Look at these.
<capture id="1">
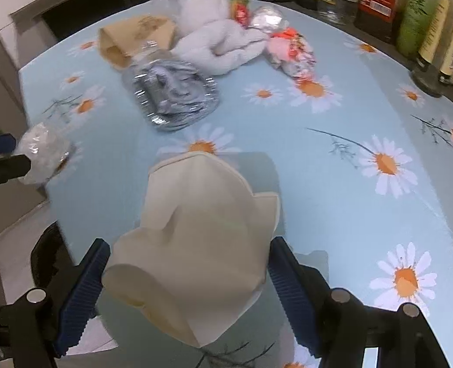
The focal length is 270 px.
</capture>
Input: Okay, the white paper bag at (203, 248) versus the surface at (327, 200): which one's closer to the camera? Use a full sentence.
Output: Weighing the white paper bag at (203, 248) against the surface at (327, 200) for camera distance, the nearer is the white paper bag at (203, 248).
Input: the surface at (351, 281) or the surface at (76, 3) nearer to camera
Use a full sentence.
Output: Between the surface at (351, 281) and the surface at (76, 3), the one more in the foreground is the surface at (351, 281).
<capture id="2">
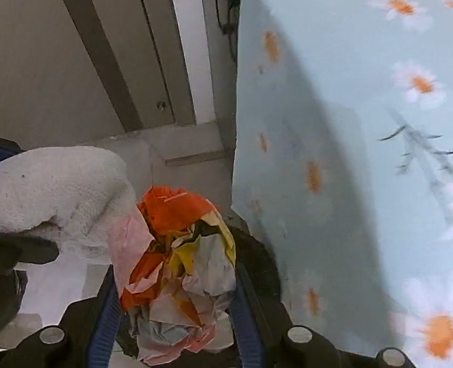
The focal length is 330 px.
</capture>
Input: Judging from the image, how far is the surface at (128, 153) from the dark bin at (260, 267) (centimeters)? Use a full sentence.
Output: The direct distance between the surface at (128, 153) and the dark bin at (260, 267) works out to 86.3 centimeters.
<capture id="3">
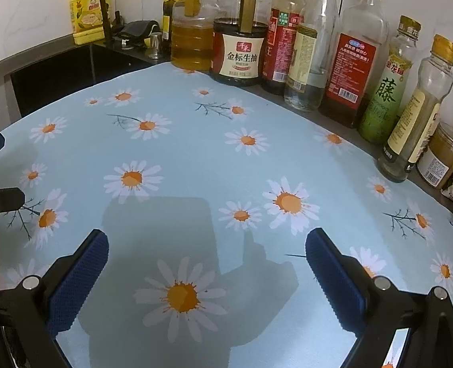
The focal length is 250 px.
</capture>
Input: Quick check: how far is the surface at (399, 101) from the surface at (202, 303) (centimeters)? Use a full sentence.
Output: The vector from the surface at (399, 101) to the surface at (202, 303) has a length of 36.1 centimeters.
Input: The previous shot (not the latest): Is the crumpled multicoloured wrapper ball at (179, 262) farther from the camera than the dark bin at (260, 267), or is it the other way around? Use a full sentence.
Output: For the crumpled multicoloured wrapper ball at (179, 262) versus the dark bin at (260, 267), the deeper object is the dark bin.
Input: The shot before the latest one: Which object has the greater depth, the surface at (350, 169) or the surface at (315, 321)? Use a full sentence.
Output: Out of the surface at (350, 169) and the surface at (315, 321), the one further from the camera is the surface at (315, 321).
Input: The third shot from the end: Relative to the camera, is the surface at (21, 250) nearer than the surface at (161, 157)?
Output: No
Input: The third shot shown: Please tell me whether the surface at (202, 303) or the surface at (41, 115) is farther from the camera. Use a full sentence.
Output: Of the two, the surface at (202, 303) and the surface at (41, 115), the farther is the surface at (41, 115).
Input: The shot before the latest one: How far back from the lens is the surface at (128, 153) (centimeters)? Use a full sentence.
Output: The depth of the surface at (128, 153) is 115.9 centimeters.
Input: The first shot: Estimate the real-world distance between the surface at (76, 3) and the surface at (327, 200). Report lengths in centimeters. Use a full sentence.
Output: distance from the surface at (76, 3) to the surface at (327, 200) is roughly 87.7 centimeters
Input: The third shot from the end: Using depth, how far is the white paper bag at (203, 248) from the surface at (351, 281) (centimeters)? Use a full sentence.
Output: Between the white paper bag at (203, 248) and the surface at (351, 281), the distance is 10.7 centimeters.
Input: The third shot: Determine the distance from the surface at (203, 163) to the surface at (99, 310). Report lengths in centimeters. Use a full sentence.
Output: The surface at (203, 163) and the surface at (99, 310) sit about 18.0 centimeters from each other.
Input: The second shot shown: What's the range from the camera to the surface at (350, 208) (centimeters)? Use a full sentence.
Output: The camera is separated from the surface at (350, 208) by 14.9 centimeters.
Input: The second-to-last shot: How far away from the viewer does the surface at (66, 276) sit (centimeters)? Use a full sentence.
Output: In camera coordinates, the surface at (66, 276) has a depth of 96.9 centimeters.
